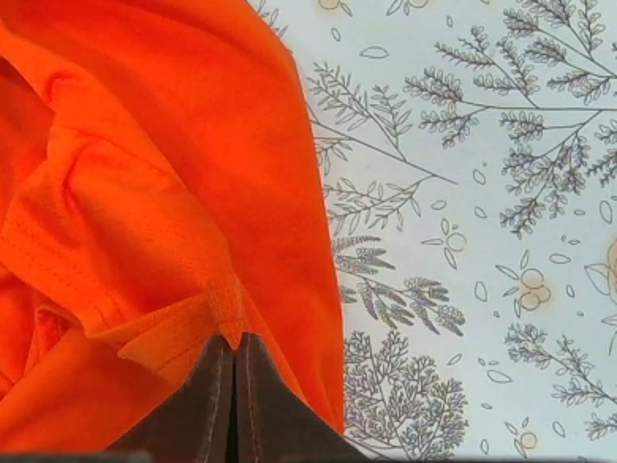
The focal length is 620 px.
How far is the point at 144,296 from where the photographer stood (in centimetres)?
21.0

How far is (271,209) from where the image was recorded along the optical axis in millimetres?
255

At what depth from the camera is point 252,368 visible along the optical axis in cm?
11.4

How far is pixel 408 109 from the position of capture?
273 millimetres

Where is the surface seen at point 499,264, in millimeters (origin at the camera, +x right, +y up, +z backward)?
(82, -15, -278)

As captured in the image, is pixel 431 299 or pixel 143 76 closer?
pixel 143 76

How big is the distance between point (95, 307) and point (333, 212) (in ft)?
0.36

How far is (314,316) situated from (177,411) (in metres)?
0.17

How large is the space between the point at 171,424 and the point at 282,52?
0.20m

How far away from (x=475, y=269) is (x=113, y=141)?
161mm

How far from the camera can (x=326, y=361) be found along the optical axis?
0.26 metres

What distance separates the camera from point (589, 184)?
0.917 ft

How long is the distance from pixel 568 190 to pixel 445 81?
0.232ft

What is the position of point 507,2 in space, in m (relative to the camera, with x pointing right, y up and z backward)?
(0.082, 0.096, -0.275)

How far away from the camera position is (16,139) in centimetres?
25.2

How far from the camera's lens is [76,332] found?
229 millimetres

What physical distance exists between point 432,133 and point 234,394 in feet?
0.64

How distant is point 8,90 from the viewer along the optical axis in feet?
0.83

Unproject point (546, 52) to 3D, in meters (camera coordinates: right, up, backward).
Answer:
(0.099, 0.075, -0.277)

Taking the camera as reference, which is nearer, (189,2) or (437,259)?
(189,2)

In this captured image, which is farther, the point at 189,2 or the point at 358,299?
the point at 358,299
